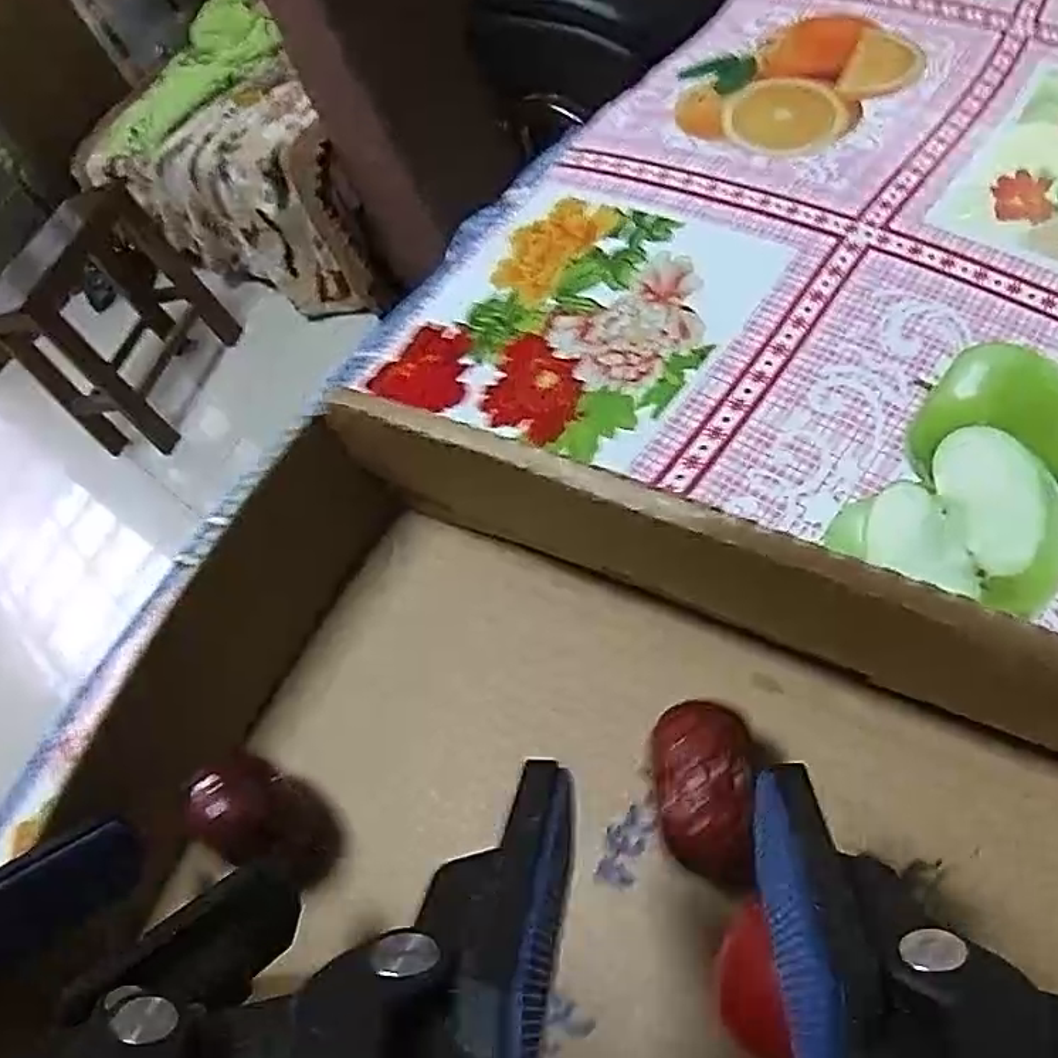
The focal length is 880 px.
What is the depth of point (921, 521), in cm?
17.8
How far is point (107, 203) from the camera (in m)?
1.363
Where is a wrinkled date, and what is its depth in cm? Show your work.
Position in the image: (697, 755)
Edges: (700, 701), (700, 874)
Apparent size = 874 - 701 = 173 px
Physical size ≈ 3.0 cm
Depth = focal length · physical size / apparent size = 880 · 3.0 / 173 = 15.3 cm
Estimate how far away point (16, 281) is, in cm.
129.3
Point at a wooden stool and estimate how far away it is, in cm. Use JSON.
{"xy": [81, 237], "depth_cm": 132.2}
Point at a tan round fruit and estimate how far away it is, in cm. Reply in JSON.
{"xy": [775, 115], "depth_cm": 25.2}
